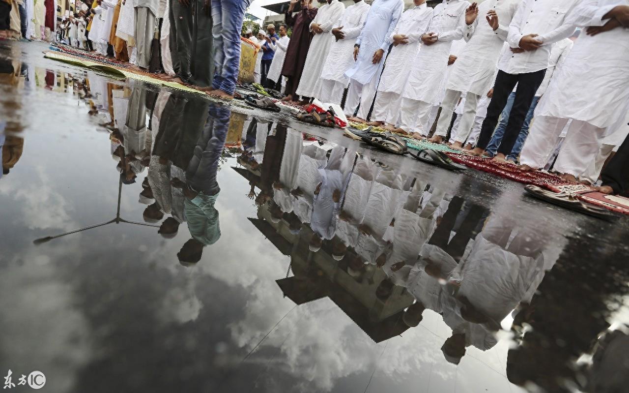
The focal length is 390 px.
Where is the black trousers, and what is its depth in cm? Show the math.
Position in the image: (516, 110)
Endpoints: (483, 148), (527, 72)
Apparent span = √((527 - 483)² + (148 - 72)²) = 88 px
True span ≈ 72.6 cm
Depth = focal length × true span / apparent span = 390 × 72.6 / 88 = 321.7 cm
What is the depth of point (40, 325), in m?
0.781
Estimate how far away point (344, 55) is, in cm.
478.9
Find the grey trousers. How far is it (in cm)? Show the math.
Position in the image: (143, 35)
Endpoints: (143, 67), (144, 7)
Apparent span = √((144 - 143)² + (67 - 7)²) = 60 px
True span ≈ 68.3 cm
Depth = focal length × true span / apparent span = 390 × 68.3 / 60 = 443.9 cm
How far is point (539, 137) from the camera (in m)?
3.031
